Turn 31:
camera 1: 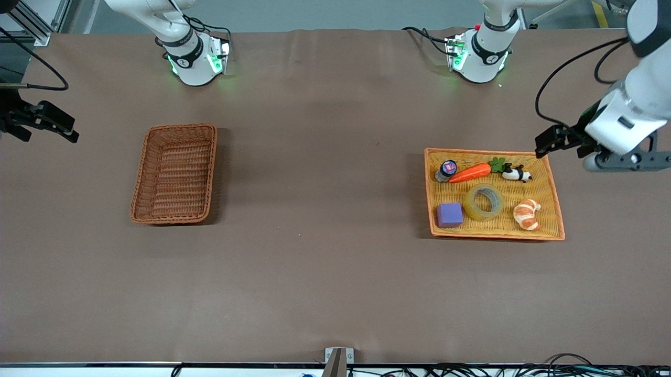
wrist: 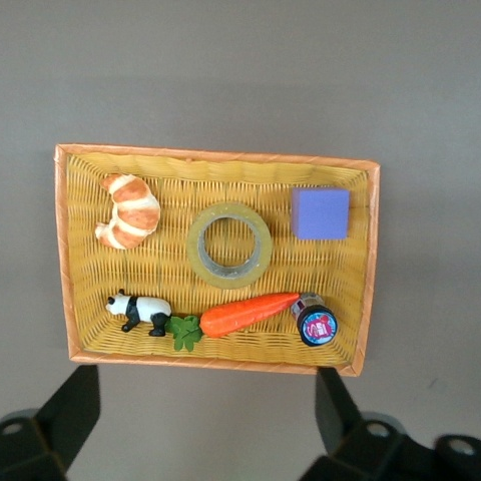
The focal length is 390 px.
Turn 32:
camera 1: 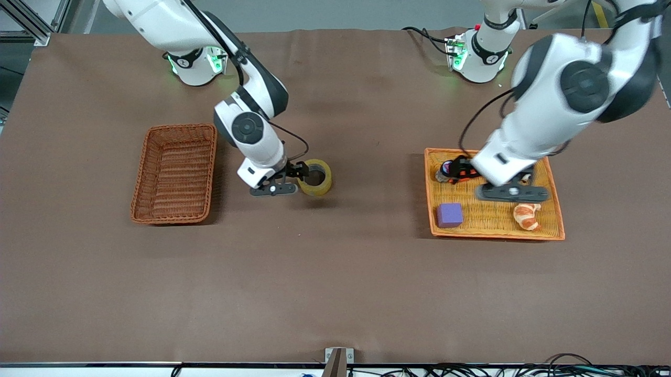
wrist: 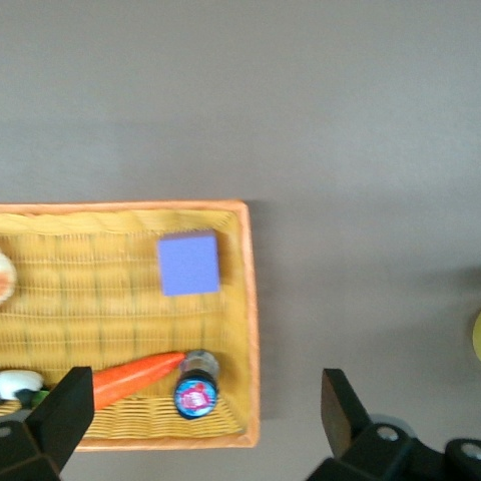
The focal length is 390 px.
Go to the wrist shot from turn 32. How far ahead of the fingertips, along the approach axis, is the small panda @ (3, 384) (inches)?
11.1 in in the pointing direction.
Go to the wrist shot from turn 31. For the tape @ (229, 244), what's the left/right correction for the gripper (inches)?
I'd say 0.3 in to the right.
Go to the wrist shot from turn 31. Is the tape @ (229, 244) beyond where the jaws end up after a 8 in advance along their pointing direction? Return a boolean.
true
